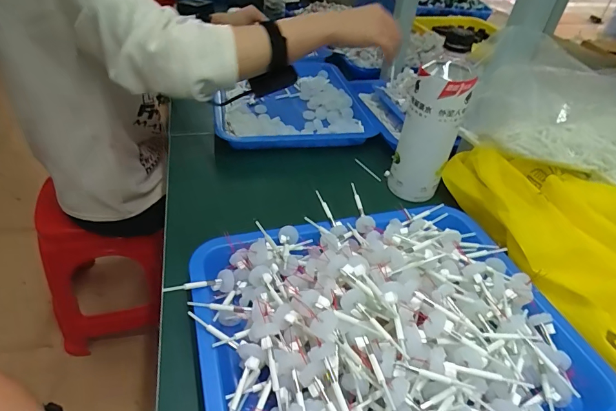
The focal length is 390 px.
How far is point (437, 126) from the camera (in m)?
0.460
